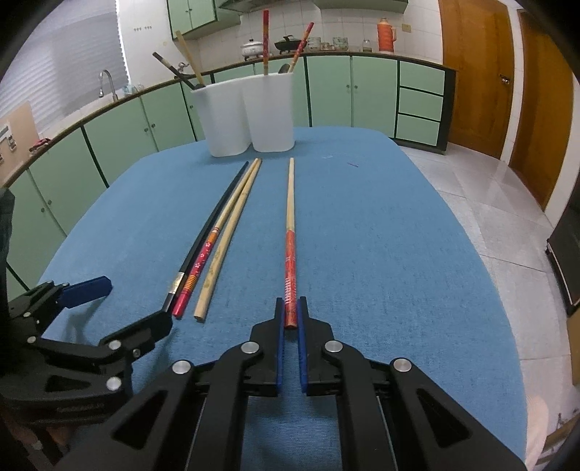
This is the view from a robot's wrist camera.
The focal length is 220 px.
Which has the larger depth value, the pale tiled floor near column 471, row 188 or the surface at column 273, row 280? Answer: the pale tiled floor near column 471, row 188
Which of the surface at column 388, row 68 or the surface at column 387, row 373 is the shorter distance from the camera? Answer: the surface at column 387, row 373
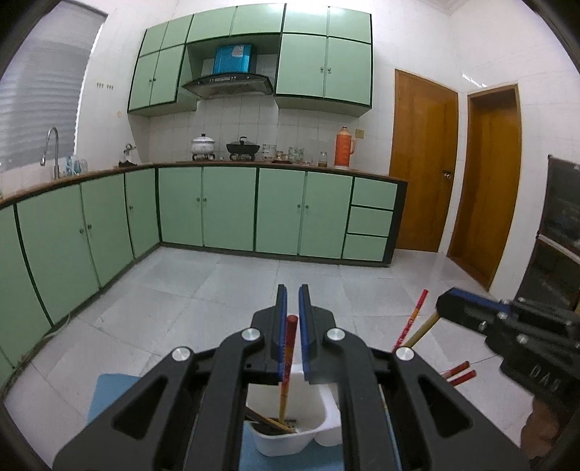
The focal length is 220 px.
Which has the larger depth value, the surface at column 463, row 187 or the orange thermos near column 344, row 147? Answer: the surface at column 463, row 187
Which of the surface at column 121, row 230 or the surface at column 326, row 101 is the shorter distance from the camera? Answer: the surface at column 121, row 230
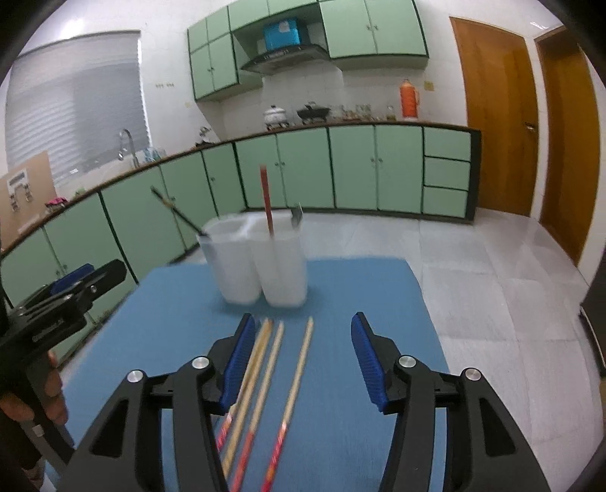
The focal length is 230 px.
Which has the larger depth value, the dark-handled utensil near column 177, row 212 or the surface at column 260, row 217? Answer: the surface at column 260, row 217
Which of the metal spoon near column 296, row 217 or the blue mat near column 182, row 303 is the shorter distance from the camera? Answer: the metal spoon
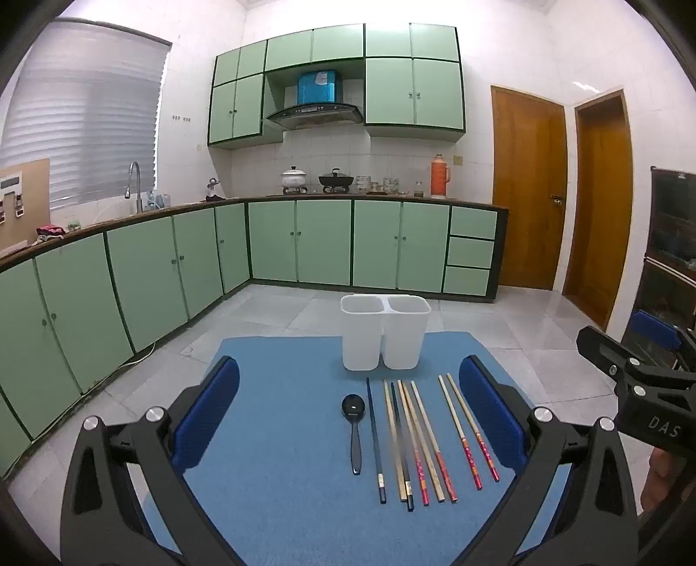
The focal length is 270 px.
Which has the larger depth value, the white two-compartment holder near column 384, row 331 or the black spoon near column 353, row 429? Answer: the white two-compartment holder
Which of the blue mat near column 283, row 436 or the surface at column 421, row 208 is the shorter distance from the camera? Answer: the blue mat near column 283, row 436
